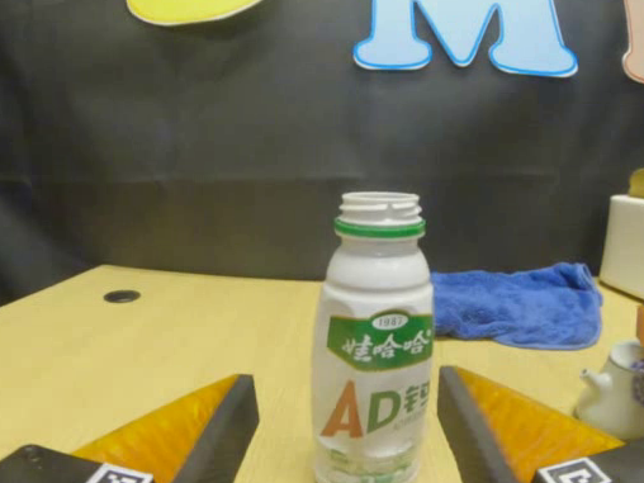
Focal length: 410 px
From the viewpoint of this shot, is the point at 612,245 under 90 centimetres away? Write 1 for yes and 0 for no.
=> 1
What is the depth value of the point at 188,249 (cm)? A rough figure will do. Just the number.
=> 66
How much extra distance from the camera does the point at 573,76 have compared with the point at 58,399 (cm)? A rough figure will do. Just the number.
=> 27
What's the z-distance of the point at 623,412 from the camera (cm)? A rough figure will do. Just the number.
=> 20
What's the 3D distance the point at 612,245 to the point at 119,145 (cm)? A rough figure will do. Just the number.
=> 87
i need the depth for the point at 482,94
[cm] A rough figure will do. Just the number.
=> 57
